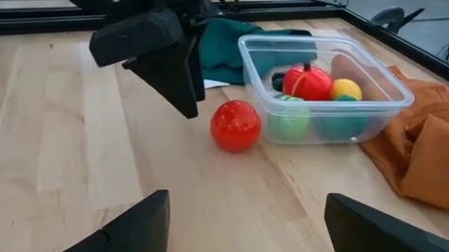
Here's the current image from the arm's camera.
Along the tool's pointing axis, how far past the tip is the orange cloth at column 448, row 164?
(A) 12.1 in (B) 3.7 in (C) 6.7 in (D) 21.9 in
(C) 6.7 in
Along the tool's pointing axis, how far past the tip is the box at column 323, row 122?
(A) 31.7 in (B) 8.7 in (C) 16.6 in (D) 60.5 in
(B) 8.7 in
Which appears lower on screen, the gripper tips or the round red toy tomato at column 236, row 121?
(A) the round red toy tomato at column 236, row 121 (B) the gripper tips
(B) the gripper tips
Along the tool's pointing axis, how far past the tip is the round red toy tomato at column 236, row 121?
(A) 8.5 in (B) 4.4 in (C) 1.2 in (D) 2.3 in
(A) 8.5 in
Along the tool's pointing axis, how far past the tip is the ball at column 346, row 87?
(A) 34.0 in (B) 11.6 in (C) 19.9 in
(B) 11.6 in
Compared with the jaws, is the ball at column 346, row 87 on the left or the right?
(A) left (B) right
(B) right
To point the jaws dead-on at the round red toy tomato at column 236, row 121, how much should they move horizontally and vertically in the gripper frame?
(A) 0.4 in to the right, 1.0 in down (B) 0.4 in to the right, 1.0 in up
(A) 0.4 in to the right, 1.0 in down
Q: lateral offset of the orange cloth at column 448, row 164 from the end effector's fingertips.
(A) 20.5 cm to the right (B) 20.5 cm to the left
(A) 20.5 cm to the right
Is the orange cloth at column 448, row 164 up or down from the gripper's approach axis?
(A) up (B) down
(B) down
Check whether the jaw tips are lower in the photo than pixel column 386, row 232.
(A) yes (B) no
(B) no
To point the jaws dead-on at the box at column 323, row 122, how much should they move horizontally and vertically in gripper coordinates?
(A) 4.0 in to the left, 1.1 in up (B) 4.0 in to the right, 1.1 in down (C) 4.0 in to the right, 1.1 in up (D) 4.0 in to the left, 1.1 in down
(B) 4.0 in to the right, 1.1 in down
